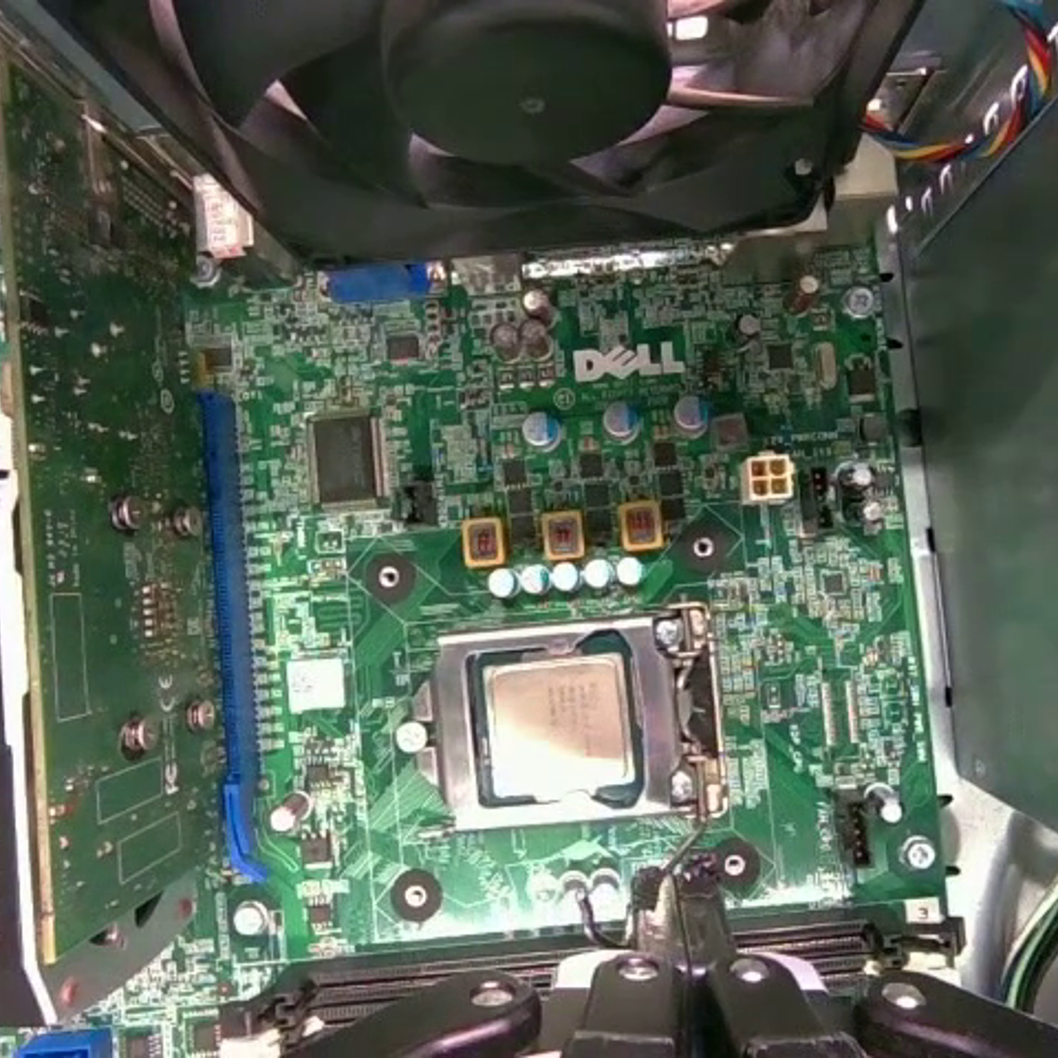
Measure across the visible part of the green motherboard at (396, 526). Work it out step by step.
Actual size: about 18.0 cm
Edge pixels: (23, 570), (899, 469)
Size in the image = sqrt((899 - 23)^2 + (570 - 469)^2) = 882 px
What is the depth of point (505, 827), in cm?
20.5
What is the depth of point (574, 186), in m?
0.154
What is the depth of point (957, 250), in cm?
18.9
